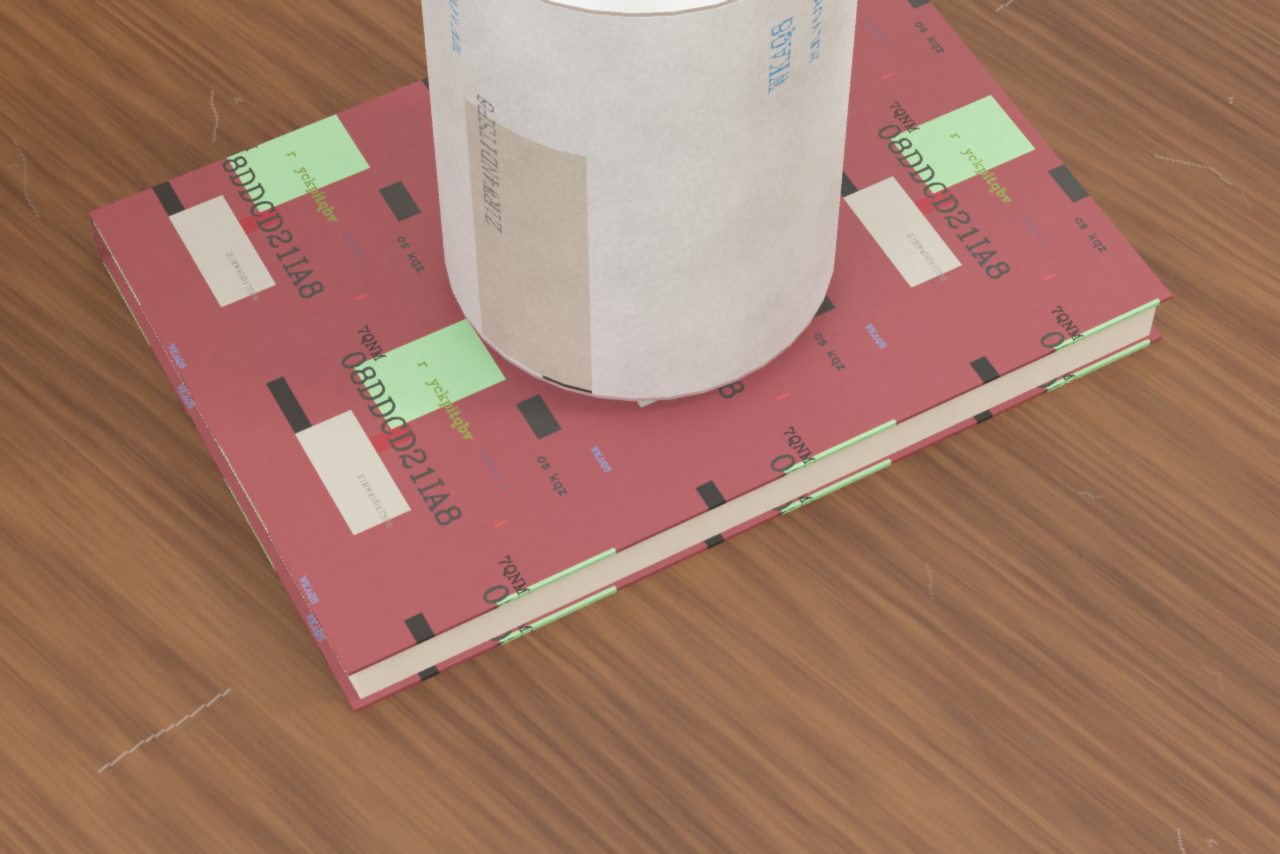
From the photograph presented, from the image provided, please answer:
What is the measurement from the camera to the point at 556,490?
51.8cm

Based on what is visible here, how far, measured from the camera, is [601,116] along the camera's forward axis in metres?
0.461

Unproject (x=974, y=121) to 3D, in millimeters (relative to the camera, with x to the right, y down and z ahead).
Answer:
(66, -60, 568)

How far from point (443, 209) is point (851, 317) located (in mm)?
80

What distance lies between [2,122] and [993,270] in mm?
204

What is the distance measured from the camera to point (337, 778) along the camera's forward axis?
49.9 cm

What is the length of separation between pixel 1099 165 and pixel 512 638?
16.0 cm

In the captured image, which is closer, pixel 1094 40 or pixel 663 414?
pixel 663 414

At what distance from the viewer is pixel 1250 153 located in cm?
58.1

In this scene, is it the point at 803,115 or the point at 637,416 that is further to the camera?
the point at 637,416

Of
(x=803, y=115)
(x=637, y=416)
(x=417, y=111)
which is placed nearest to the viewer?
(x=803, y=115)

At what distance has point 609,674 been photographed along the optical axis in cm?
51.1

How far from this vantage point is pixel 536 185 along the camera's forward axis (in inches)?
18.92

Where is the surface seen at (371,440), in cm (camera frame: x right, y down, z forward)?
(-4.9, 0.2, 52.4)

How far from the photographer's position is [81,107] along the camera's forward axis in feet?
1.931

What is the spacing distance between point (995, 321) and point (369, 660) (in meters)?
0.135

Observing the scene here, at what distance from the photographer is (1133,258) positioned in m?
0.548

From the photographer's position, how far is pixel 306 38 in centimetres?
60.0

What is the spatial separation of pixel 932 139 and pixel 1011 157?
0.052 feet

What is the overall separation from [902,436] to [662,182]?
8.7 cm

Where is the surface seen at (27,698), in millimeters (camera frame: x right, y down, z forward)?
(-108, 48, 509)

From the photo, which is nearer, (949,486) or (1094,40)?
(949,486)

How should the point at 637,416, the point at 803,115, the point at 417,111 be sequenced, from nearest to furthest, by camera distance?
the point at 803,115
the point at 637,416
the point at 417,111
